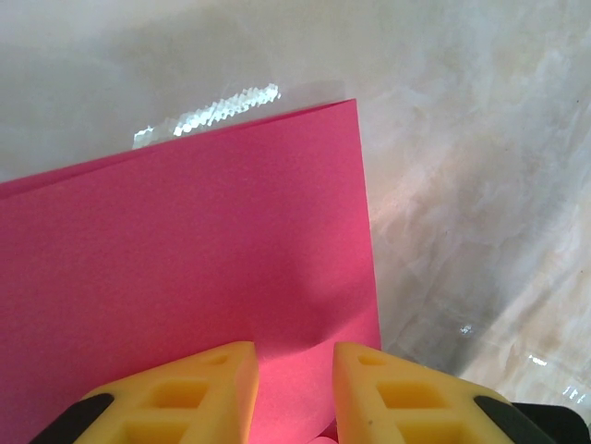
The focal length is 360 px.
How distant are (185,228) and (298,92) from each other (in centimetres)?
3.9

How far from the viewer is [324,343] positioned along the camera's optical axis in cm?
10.5

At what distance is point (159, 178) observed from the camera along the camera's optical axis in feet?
0.23

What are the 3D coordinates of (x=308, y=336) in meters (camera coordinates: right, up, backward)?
(0.005, -0.031, -0.100)

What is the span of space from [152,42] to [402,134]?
0.226 feet

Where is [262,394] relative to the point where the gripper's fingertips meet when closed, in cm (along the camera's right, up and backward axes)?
(-0.8, -1.1, -0.3)

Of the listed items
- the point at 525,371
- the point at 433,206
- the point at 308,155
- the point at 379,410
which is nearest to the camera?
the point at 379,410

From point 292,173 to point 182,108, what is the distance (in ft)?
0.09

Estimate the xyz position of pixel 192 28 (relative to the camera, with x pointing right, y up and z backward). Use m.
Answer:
(-0.018, 0.036, -0.066)

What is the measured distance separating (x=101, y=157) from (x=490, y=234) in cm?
13.9

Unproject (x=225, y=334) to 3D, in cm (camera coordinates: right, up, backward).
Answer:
(-1.5, -2.6, -8.5)

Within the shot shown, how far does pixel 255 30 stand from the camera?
2.87 inches

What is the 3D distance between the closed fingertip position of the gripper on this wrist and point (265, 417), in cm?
2.1

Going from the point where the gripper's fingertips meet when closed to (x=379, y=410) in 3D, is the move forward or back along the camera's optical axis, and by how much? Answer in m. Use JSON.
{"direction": "back", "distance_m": 0.034}

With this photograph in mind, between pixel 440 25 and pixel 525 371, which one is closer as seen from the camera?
pixel 440 25

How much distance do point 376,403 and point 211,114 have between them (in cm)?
6.1

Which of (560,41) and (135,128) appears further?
(560,41)

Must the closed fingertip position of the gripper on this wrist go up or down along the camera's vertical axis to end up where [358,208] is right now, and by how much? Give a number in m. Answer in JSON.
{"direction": "up", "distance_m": 0.039}

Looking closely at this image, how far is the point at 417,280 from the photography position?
123mm

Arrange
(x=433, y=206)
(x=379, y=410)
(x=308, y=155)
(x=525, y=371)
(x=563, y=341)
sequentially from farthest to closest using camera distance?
(x=563, y=341) > (x=525, y=371) > (x=433, y=206) > (x=308, y=155) > (x=379, y=410)

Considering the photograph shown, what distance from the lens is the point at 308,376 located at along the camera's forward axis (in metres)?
0.10

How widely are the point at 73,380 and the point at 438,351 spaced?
125 mm

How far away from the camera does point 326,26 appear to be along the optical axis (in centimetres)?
8.2

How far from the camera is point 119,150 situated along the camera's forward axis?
2.53 inches

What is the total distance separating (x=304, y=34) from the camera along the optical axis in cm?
7.9

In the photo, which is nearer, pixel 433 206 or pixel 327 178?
pixel 327 178

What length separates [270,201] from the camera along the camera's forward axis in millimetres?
83
